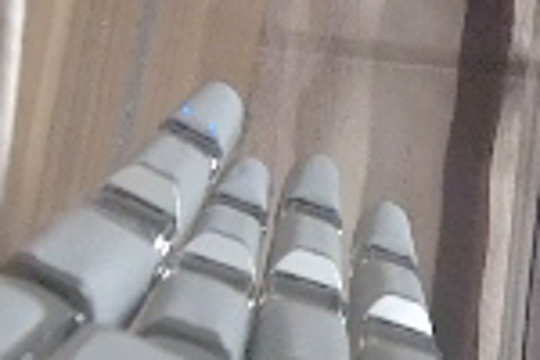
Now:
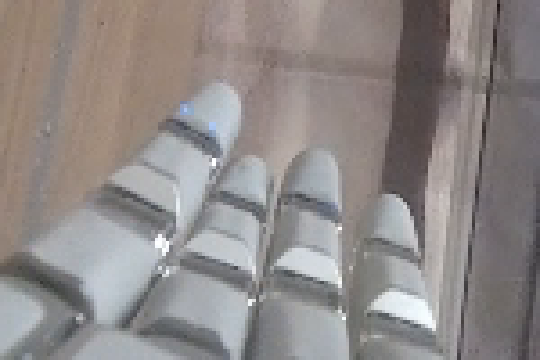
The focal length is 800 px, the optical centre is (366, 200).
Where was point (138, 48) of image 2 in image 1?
[208, 34]
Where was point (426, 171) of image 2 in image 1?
[490, 158]
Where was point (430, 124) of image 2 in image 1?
[494, 111]
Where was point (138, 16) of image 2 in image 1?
[209, 1]
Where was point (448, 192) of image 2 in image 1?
[512, 179]
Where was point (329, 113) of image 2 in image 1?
[392, 101]
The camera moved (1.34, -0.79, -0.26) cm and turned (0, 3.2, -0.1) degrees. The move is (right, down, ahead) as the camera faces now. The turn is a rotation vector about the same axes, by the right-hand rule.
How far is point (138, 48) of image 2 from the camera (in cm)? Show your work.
In image 1: (208, 34)
Lens distortion: small, but non-square pixels can throw off triangulation
Estimated depth ≈ 42.3 cm
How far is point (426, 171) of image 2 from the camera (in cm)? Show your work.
In image 1: (490, 158)
Lens distortion: small
Without the rotation = (490, 158) rotated by (0, -3.2, 0.1) degrees = (445, 158)
Parallax in x = 445 - 426 = 19 px
Pixels from centre = 445 - 366 = 79 px
Depth = (focal length · move right - pixels from centre · move ahead) / parallax = (800 · 1.34 - 79 · (-0.26)) / 19 = (1072 - (-20.54)) / 19 = 1092.54 / 19 = 57.5 cm
